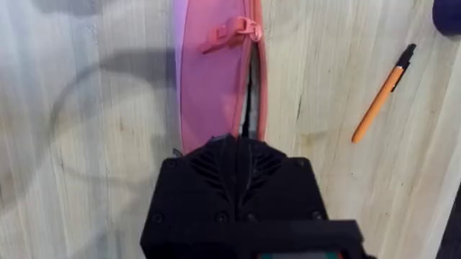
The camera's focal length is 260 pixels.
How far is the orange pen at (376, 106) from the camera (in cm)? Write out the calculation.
Real span: about 14.7 cm
Endpoints: (354, 142), (415, 44)
Apparent span = sqrt((415 - 354)^2 + (142 - 44)^2) = 115 px
Distance = focal length * real span / apparent span = 260 * 14.7 / 115 = 33.2 cm
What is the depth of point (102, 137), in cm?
28.8
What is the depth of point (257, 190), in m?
0.129
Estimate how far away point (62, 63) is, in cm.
25.9
